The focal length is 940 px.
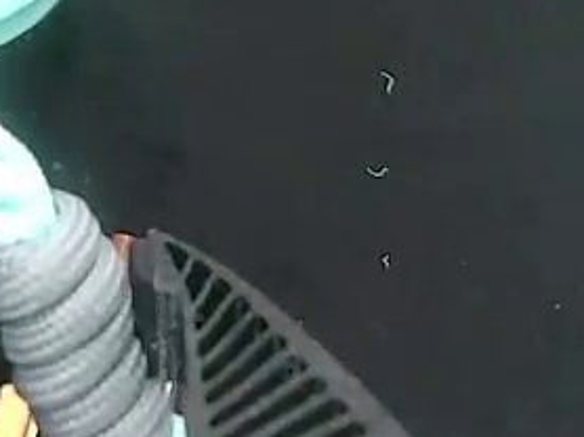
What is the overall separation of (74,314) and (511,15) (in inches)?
10.53

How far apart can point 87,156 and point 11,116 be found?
0.025m

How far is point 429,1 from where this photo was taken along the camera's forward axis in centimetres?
33.7

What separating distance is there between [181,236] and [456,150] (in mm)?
103

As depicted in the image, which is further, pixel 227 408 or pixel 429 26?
pixel 429 26

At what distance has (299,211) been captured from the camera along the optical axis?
0.299m

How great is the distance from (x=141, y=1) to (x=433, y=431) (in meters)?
0.161

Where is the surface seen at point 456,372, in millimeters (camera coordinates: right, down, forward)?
(51, 48, 308)

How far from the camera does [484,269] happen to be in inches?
12.59

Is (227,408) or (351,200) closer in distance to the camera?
(227,408)

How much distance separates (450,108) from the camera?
330mm

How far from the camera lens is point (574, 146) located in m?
0.347

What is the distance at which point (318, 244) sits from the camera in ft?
0.980

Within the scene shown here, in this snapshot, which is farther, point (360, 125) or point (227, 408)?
point (360, 125)

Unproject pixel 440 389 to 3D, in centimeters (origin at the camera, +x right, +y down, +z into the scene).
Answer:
(4.5, 5.3, 30.4)

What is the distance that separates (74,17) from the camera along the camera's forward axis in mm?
283

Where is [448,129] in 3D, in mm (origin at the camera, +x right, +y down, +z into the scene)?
(53, -31, 327)

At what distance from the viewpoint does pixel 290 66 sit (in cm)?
30.9

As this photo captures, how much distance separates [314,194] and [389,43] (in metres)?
0.063

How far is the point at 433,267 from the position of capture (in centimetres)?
31.3
